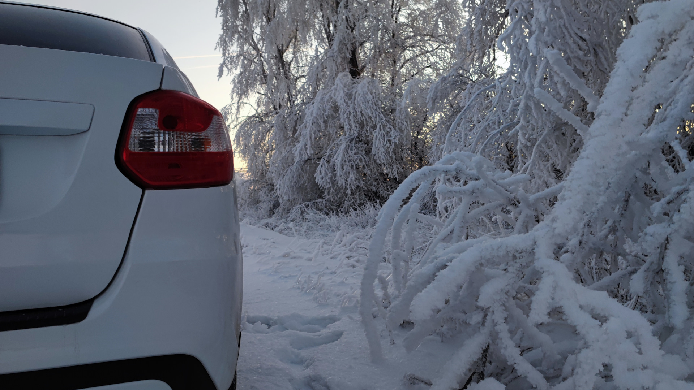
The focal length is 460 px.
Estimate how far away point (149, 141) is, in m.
1.105
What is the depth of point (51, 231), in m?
1.005
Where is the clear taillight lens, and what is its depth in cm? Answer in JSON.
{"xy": [175, 143], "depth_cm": 113.2}
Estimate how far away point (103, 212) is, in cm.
103.7
